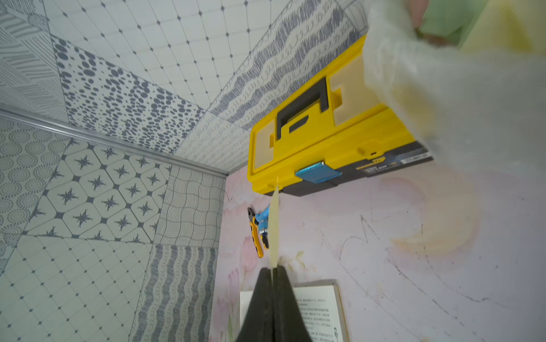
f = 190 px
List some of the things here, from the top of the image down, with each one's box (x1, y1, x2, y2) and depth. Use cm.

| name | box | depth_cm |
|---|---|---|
| yellow toolbox | [248, 36, 432, 196] | 28.8 |
| blue tool | [255, 206, 269, 249] | 62.3 |
| orange black pliers | [248, 207, 269, 258] | 65.6 |
| open book | [240, 281, 349, 342] | 40.7 |

